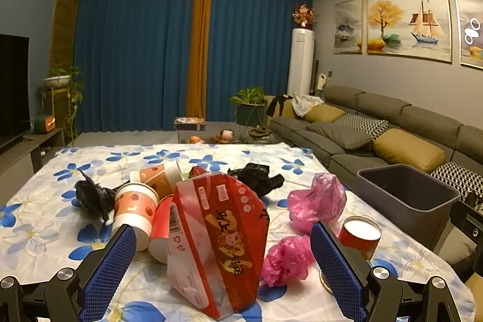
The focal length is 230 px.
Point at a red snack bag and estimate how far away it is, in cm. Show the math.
Location: (221, 243)
Endpoints: (167, 243), (265, 248)
Apparent size = √((265 - 167)² + (248 - 243)²) = 98 px
Real size ≈ 10.7 cm
Depth = focal length · real size / apparent size = 230 · 10.7 / 98 = 25.1 cm
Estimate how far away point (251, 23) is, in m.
3.04
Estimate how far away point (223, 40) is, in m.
3.07
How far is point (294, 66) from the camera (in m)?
3.23
